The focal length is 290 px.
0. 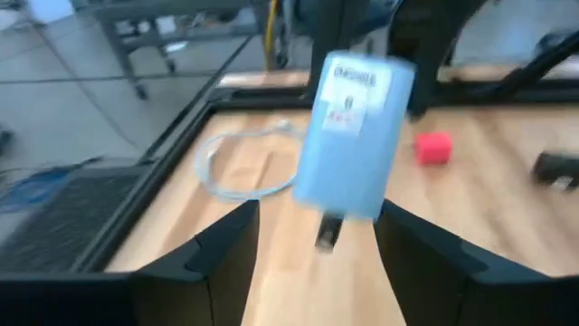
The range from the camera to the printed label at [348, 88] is 0.1 m.
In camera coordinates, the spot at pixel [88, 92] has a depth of 2.8 m.
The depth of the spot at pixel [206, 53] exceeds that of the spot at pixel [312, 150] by 3.3 m.
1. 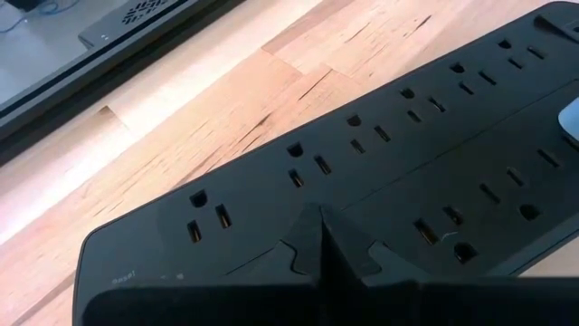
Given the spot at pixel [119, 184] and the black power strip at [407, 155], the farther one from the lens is the spot at pixel [119, 184].
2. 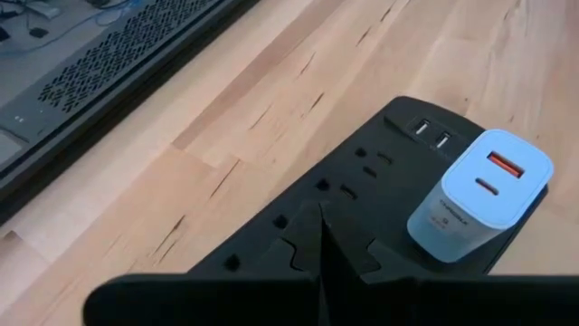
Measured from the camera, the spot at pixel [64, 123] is 0.2 m away.
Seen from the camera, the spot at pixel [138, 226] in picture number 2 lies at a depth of 0.2 m.
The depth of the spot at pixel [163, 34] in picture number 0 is 2.7 m.
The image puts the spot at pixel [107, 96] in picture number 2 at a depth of 0.2 m.
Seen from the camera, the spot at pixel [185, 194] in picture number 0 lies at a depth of 0.4 m.
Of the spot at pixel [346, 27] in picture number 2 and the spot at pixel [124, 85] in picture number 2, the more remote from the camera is the spot at pixel [346, 27] in picture number 2.
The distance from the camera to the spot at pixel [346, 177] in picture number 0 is 0.1 m.
